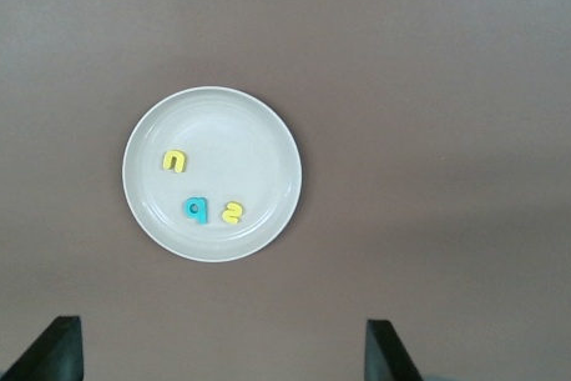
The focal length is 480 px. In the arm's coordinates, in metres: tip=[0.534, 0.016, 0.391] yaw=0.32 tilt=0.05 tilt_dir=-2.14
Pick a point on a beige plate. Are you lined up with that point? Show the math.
Beige plate: at (232, 133)
Going straight down, the gripper lands at: (259, 157)
Error right in the picture: about -0.029 m
Error up in the picture: about 0.029 m
Picture right, in the arm's axes = (cos(yaw), sin(yaw)) = (cos(0.32), sin(0.32)) = (0.949, 0.315)
Picture up, in the arm's axes = (-sin(yaw), cos(yaw)) = (-0.315, 0.949)
Move = error right * picture right + error up * picture up = -0.029 * (0.949, 0.315) + 0.029 * (-0.315, 0.949) = (-0.037, 0.018) m
Target = tip + move = (0.534, 0.016) + (-0.037, 0.018) = (0.497, 0.034) m
Distance to move = sqrt((-0.037)^2 + 0.018^2) = 0.041 m
Lined up (within 0.02 m)? 0.041 >= 0.02, so no
